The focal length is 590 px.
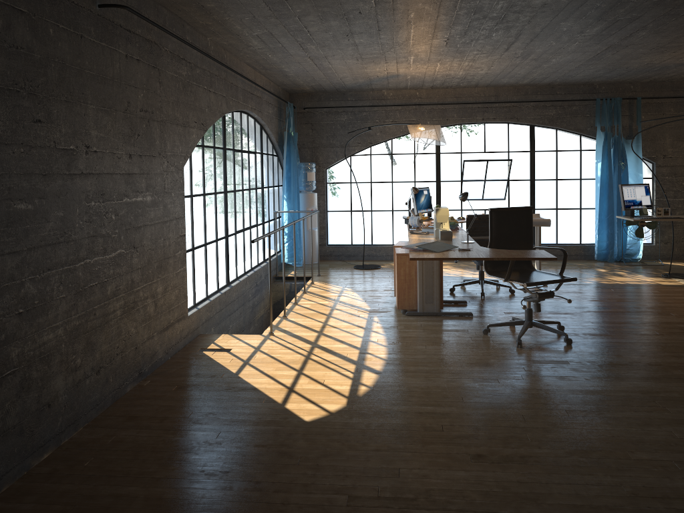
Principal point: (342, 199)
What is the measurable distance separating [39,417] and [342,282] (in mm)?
4536

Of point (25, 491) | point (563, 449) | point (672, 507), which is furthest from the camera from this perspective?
point (563, 449)

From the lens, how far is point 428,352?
14.1ft

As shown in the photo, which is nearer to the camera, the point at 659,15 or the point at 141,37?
the point at 141,37

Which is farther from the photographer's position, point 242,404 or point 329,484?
point 242,404

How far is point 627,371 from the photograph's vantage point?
3.81 meters

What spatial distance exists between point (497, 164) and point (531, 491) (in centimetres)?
1792

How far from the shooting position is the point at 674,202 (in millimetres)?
8333

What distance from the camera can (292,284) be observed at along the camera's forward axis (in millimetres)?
7493

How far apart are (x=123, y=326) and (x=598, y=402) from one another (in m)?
2.80

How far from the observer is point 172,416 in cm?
322

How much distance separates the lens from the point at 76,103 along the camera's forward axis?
121 inches

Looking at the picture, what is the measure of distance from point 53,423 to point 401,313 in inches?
129

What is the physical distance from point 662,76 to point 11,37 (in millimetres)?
7768

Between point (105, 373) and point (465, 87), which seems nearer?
point (105, 373)

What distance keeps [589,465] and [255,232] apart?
1605cm

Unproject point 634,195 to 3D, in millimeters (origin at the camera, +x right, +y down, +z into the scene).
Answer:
(3455, -45, 6955)

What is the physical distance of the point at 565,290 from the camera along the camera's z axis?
637 cm

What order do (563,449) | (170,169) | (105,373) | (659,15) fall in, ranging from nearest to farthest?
(563,449)
(105,373)
(170,169)
(659,15)

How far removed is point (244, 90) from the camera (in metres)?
6.36

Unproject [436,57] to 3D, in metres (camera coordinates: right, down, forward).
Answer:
(1.00, -1.50, 6.25)

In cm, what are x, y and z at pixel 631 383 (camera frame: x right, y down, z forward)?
(177, 113, 360)

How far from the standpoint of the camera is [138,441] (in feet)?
9.59
